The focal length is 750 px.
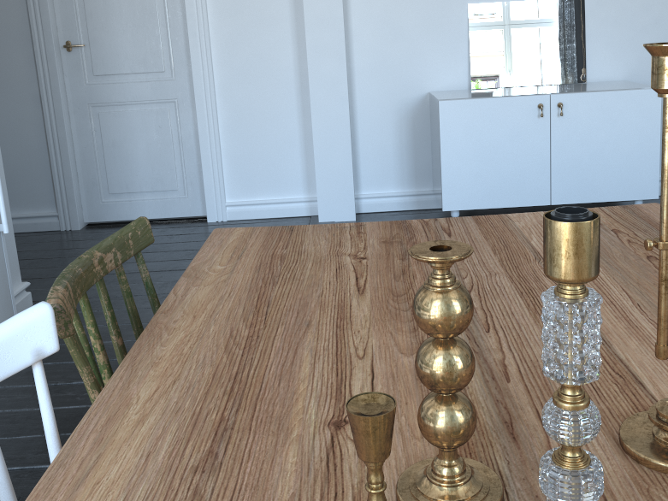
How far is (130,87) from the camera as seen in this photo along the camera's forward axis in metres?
4.60

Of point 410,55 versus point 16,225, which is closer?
point 410,55

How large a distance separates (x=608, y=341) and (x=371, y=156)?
3.68 m

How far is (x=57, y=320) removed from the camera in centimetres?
99

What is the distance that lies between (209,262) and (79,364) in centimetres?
46

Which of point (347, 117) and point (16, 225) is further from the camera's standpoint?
point (16, 225)

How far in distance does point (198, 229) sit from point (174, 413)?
3.75 metres

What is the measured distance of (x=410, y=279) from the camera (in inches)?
52.2

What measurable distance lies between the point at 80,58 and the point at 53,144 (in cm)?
55

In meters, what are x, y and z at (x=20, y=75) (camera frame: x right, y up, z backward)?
(-1.88, 1.05, -4.54)

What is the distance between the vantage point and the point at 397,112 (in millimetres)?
4543

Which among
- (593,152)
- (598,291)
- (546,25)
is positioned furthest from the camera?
(546,25)

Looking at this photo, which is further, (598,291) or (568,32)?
(568,32)

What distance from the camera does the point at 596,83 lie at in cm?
748

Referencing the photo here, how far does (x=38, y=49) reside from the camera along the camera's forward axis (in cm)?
447

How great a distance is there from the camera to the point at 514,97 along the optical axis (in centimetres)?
395

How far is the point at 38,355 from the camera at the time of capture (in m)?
0.93

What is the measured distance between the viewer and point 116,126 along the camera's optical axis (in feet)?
15.3

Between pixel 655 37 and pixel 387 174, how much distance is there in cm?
182

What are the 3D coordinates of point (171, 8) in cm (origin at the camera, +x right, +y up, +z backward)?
(-97, 145, -445)

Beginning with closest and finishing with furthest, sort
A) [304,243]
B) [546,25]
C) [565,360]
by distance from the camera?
[565,360]
[304,243]
[546,25]

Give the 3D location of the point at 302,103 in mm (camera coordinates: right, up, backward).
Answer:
(-193, 899, -4545)

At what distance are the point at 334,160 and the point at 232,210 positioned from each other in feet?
2.49
